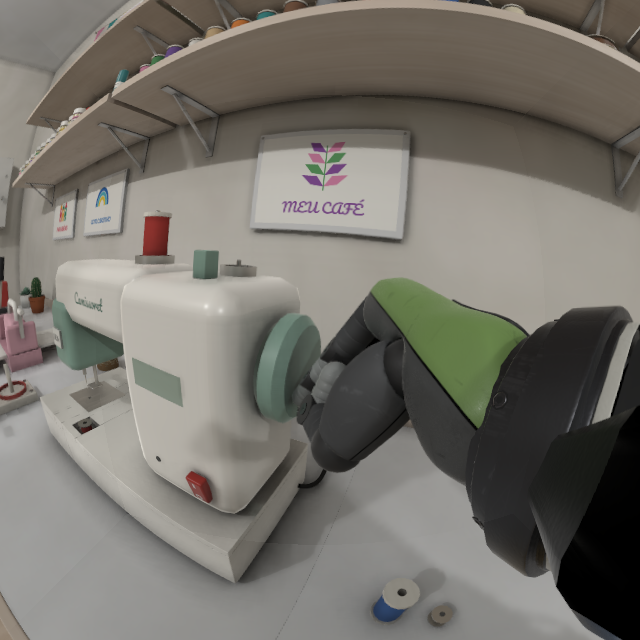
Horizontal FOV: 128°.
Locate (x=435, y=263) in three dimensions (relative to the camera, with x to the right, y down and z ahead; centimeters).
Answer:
(18.6, -9.1, 43.1)

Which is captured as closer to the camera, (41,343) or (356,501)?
(356,501)

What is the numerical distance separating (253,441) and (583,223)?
576mm

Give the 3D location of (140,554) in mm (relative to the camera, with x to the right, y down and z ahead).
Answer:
(-178, 232, 175)

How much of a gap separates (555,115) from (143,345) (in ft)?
2.129

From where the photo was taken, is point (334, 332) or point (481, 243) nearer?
point (481, 243)

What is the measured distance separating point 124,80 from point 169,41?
28.4 cm

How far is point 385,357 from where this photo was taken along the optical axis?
9.1 cm

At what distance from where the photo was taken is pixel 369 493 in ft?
1.047

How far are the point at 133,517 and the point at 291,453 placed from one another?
0.671 feet

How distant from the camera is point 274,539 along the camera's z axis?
9.34 inches

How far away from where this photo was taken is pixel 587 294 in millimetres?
342

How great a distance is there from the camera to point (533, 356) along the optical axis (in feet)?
0.150

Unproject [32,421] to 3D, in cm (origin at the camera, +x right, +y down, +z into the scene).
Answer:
(-49.3, 17.4, 29.0)

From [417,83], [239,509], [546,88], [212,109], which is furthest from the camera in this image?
[212,109]

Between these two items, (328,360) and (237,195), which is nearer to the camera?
(328,360)

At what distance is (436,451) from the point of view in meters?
0.063

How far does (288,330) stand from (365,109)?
0.462m

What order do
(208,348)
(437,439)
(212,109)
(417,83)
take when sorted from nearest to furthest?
(437,439)
(208,348)
(417,83)
(212,109)

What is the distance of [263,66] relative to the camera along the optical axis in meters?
0.329

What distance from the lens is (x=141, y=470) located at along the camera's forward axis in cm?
21.9

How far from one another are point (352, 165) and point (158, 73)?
0.392 m

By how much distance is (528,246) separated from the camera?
0.371 metres
